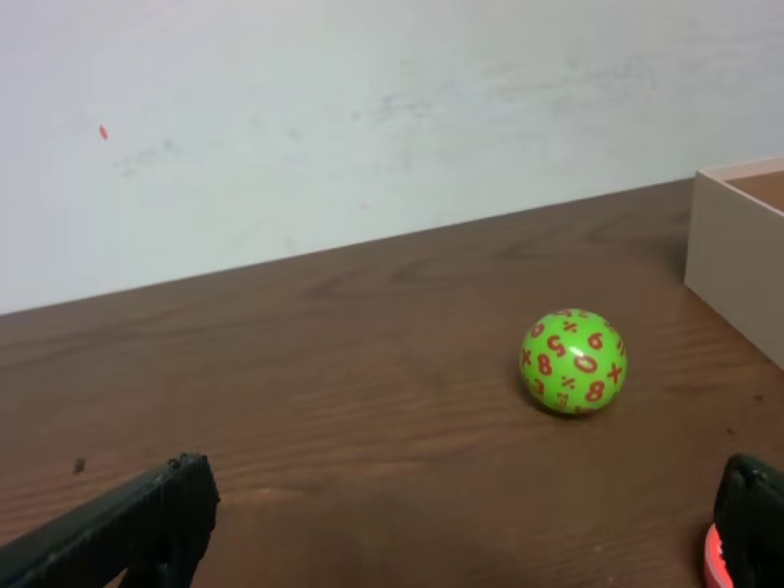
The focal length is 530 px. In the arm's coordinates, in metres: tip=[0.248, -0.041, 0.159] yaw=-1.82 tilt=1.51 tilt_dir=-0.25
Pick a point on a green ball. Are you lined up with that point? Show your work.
Green ball: pixel (574, 350)
Spot straight below the gripper: below the picture
Error right in the picture ≈ 0.058 m
Error up in the picture ≈ 0.186 m
Picture right, in the arm's axes = (cos(yaw), sin(yaw)) = (cos(-1.82), sin(-1.82)) = (-0.247, -0.969)
Picture up, in the arm's axes = (-sin(yaw), cos(yaw)) = (0.969, -0.247)
Move = error right × picture right + error up × picture up = 0.058 × (-0.247, -0.969) + 0.186 × (0.969, -0.247) = (0.166, -0.102) m
Target = tip + move = (0.248, -0.041) + (0.166, -0.102) = (0.414, -0.143) m
Distance to move = √(0.166² + (-0.102)²) = 0.195 m
Lined up (within 0.02 m)? 0.195 ≥ 0.02, so no
